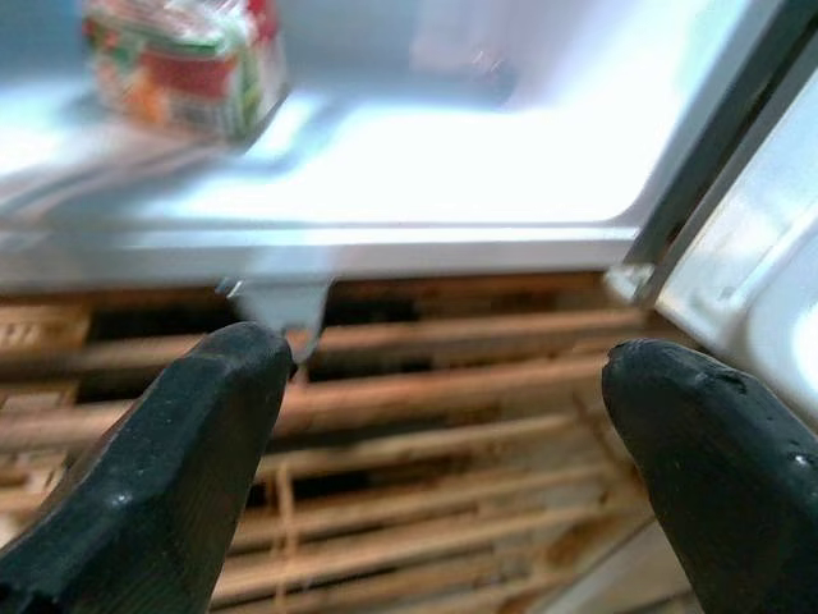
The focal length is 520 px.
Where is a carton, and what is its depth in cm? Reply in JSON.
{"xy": [185, 65], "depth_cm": 22.7}
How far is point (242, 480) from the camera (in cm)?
8.0
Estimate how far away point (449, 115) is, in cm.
30.3
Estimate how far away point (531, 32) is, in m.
0.325
